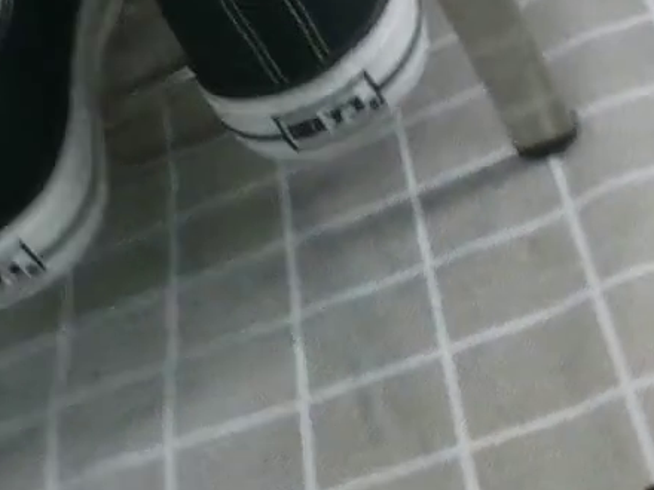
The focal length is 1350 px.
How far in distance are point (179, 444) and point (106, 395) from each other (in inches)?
1.72

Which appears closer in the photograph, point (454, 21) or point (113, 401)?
point (454, 21)

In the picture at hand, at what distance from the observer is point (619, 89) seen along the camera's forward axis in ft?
1.507

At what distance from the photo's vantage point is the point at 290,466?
41.1 centimetres

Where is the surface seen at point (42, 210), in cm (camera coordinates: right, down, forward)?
(-8.5, -1.1, 39.9)

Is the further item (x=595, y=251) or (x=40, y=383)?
(x=40, y=383)

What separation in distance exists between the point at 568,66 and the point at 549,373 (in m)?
0.131

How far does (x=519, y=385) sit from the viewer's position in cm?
39.6

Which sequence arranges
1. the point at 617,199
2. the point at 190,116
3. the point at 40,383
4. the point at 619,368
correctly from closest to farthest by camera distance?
1. the point at 619,368
2. the point at 617,199
3. the point at 40,383
4. the point at 190,116

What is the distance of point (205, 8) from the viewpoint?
0.367 m

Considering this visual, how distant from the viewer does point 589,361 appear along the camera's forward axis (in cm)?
39.0

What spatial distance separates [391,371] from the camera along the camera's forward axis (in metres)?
0.419

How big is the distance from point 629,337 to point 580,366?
0.016 meters

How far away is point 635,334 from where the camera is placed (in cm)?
39.0

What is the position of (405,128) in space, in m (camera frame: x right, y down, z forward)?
(0.028, -0.042, 0.493)

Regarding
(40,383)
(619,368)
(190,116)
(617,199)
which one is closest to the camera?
(619,368)

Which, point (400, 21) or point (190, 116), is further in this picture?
point (190, 116)

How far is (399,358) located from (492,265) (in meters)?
0.042

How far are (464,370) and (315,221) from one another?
0.317ft

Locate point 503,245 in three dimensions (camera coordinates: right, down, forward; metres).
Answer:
(0.055, 0.000, 0.435)

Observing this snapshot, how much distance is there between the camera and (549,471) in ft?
1.221

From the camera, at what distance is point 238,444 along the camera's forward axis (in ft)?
1.396

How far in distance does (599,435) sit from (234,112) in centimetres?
13.6
